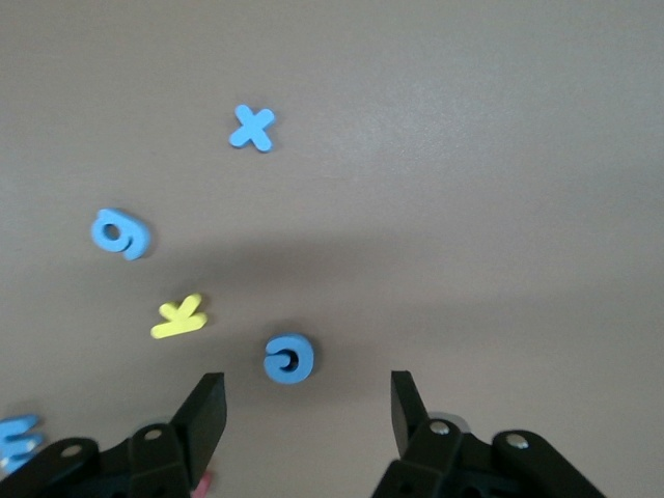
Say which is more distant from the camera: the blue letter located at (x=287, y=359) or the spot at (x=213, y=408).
blue letter located at (x=287, y=359)
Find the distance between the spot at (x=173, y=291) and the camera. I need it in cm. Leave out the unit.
25
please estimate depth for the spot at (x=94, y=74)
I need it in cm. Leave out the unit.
24
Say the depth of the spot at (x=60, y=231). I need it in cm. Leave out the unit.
25
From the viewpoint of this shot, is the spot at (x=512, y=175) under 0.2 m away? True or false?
False.
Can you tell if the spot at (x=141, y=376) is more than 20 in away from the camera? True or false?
False.
